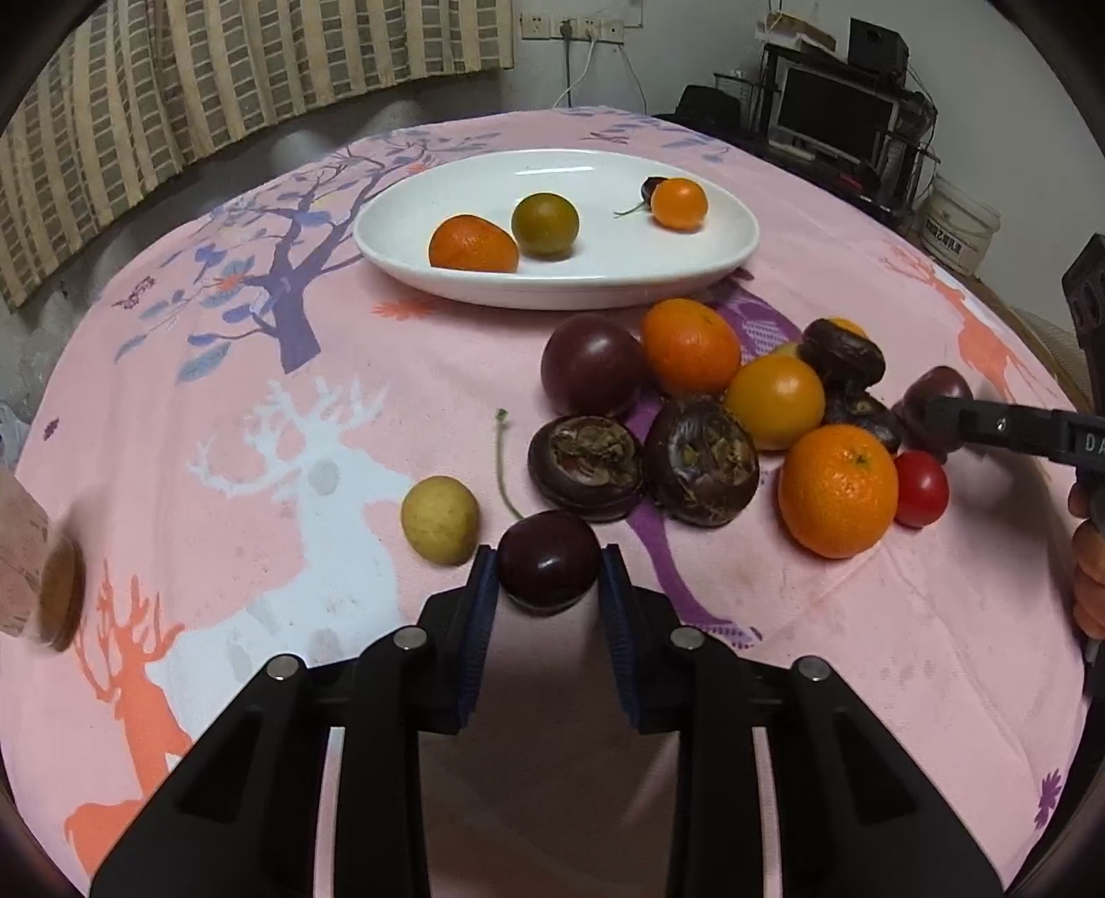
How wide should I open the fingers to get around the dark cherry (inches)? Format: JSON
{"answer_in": 1.1}
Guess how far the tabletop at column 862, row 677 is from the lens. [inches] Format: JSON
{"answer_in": 3.7}
